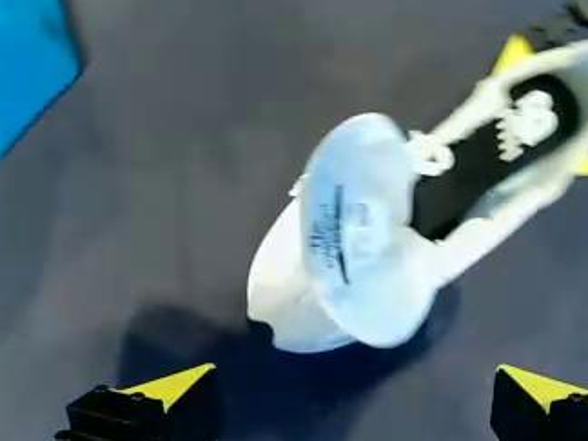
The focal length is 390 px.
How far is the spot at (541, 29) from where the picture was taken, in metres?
I'd estimate 0.208 metres.
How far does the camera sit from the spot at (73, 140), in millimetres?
I'd say 300 millimetres.
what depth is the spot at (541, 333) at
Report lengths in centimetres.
That's 25.6 centimetres.
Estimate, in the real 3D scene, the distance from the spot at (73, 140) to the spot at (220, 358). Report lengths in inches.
Around 8.9 inches.
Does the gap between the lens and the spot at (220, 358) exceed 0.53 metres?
No.
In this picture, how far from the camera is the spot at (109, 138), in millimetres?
296 millimetres, roughly.
